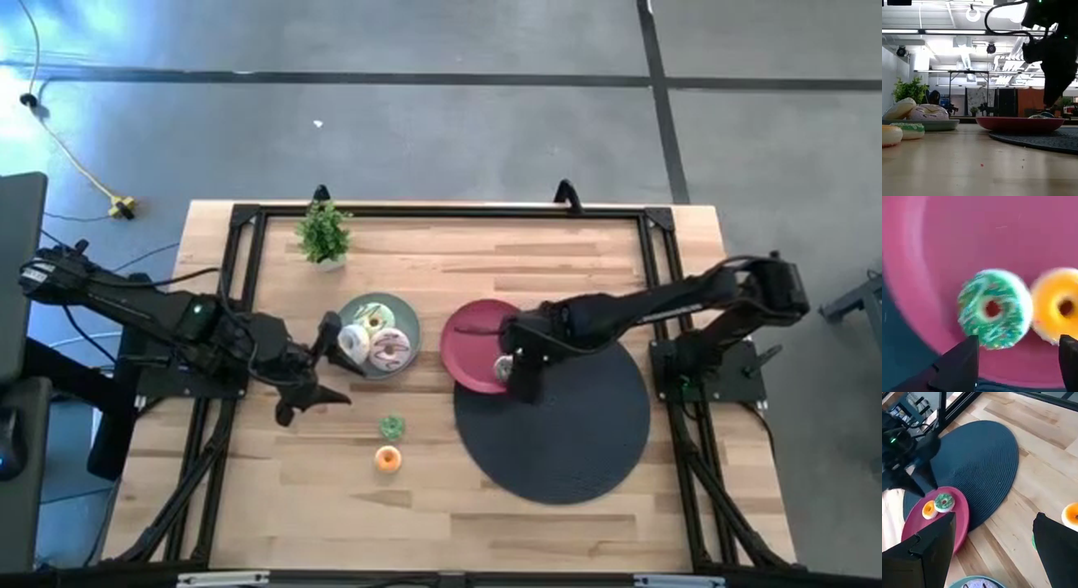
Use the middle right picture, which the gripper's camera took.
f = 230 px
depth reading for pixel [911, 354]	6.8 in
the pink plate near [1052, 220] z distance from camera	6.2 in
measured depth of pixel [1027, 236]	6.3 in
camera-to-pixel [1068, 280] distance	5.4 in
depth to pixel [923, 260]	6.4 in
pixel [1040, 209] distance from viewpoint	6.3 in
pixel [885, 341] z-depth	7.0 in
